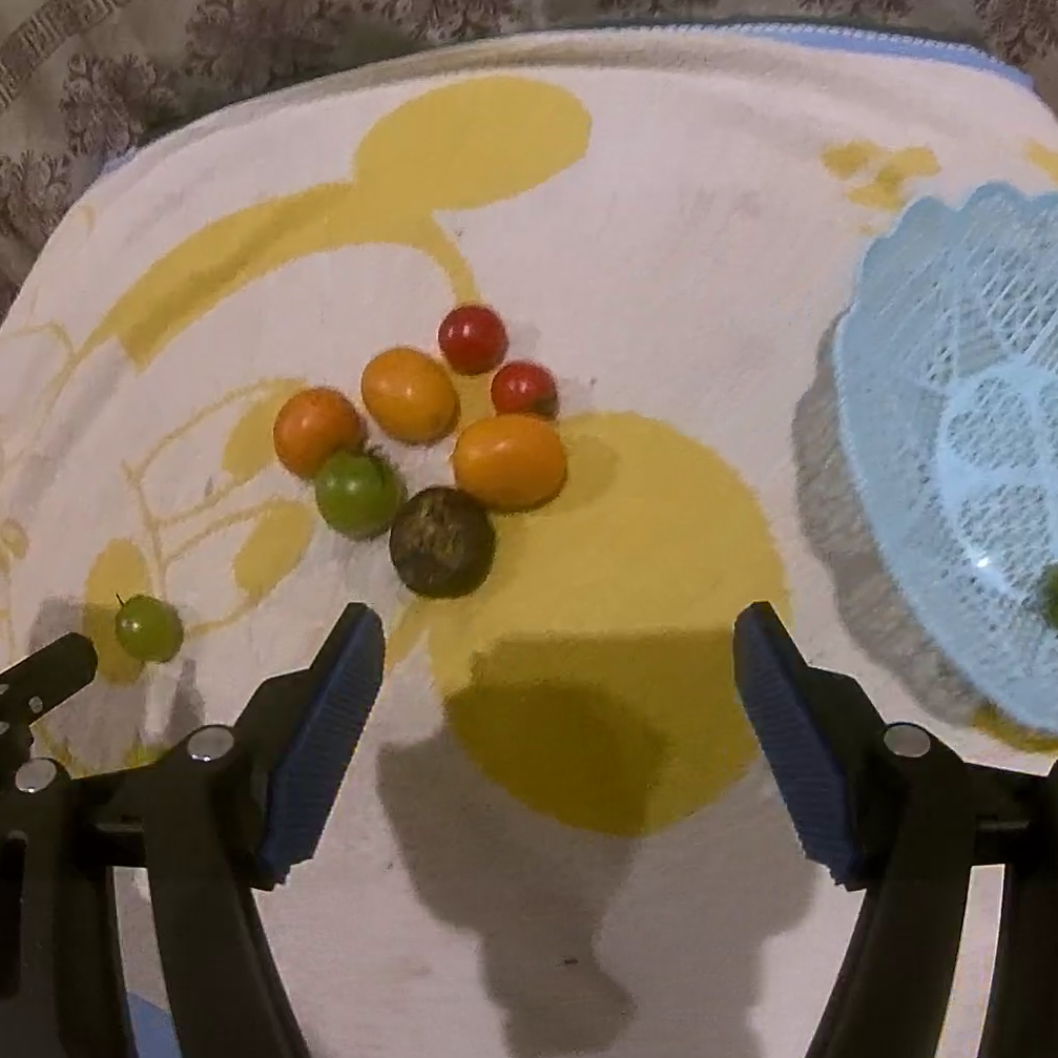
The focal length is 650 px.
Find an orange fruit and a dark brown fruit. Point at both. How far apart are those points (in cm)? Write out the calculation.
Orange fruit: at (411, 395), depth ≈ 25.2 cm
Dark brown fruit: at (440, 533), depth ≈ 22.6 cm
Offset in the image plane ≈ 5.4 cm
Depth offset = 25.2 − 22.6 = 2.6 cm
Straight-line distance = √(offset in the image plane² + depth offset²) = √(5.4² + 2.6²) = 6.0 cm
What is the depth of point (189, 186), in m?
0.394
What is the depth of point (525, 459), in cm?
22.9
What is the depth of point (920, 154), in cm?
27.1
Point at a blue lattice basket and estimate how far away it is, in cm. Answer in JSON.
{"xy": [1018, 352], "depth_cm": 22.2}
